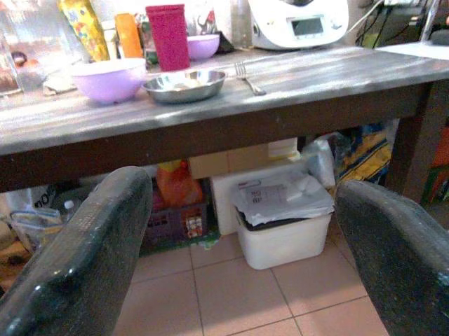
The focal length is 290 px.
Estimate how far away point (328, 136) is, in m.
1.19
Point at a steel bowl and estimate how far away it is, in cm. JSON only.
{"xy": [193, 90], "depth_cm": 46.9}
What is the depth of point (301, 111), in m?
0.52
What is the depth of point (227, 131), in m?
0.50
